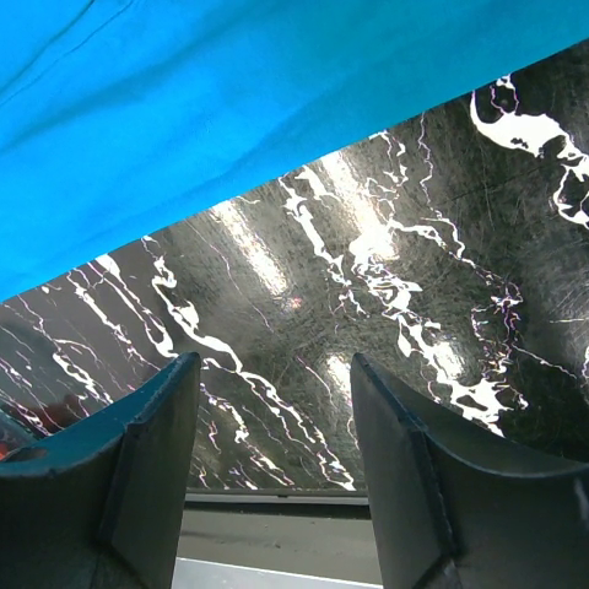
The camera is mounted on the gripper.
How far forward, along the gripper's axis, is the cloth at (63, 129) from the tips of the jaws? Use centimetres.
Roughly 14.0 cm ahead of the tips.
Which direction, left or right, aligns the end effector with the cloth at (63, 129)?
Left, as far as I can tell.
